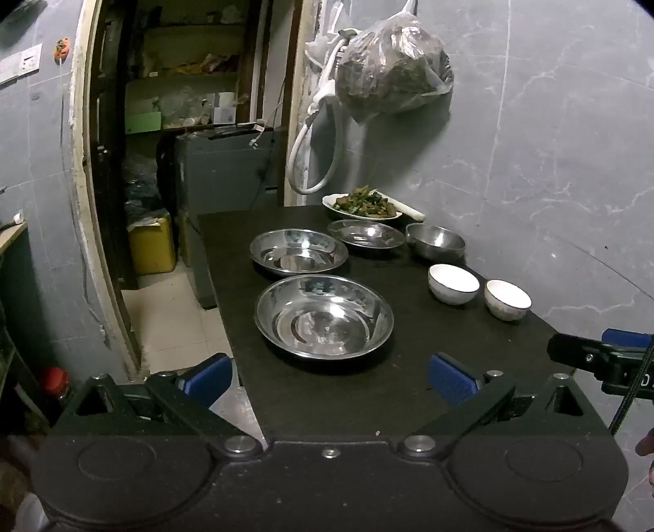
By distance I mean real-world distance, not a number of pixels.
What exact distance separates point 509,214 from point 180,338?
54.83 inches

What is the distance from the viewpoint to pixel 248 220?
0.669 meters

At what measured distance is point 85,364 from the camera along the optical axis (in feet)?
2.954

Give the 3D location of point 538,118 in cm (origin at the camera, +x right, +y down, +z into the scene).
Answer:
(35.7, -28.1, 38.0)

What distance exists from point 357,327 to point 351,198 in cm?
42.0

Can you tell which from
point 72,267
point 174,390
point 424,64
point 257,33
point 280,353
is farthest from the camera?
point 257,33

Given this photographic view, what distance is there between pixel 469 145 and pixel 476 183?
8.2 cm

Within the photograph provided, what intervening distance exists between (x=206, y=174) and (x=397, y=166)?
0.842 m

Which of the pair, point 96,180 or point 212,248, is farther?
point 96,180

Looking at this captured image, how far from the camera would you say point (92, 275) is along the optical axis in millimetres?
795

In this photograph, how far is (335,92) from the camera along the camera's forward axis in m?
0.638

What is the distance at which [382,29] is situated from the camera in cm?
49.4

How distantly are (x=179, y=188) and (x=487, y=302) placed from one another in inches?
55.84

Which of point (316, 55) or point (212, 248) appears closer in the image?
point (212, 248)

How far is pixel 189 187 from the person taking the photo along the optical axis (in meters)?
1.166

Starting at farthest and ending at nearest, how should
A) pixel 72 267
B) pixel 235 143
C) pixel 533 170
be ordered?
pixel 235 143 → pixel 72 267 → pixel 533 170

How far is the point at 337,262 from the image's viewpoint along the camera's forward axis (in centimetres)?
49.8

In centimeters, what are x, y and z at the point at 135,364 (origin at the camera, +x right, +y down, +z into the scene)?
(-82.1, 34.8, 106.1)

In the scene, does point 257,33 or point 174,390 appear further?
point 257,33

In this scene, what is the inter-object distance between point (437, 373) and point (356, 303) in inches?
11.00

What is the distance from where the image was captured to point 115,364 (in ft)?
3.207

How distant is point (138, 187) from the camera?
1.470 m

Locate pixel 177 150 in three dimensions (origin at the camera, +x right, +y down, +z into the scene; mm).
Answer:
(-737, -628, 1238)
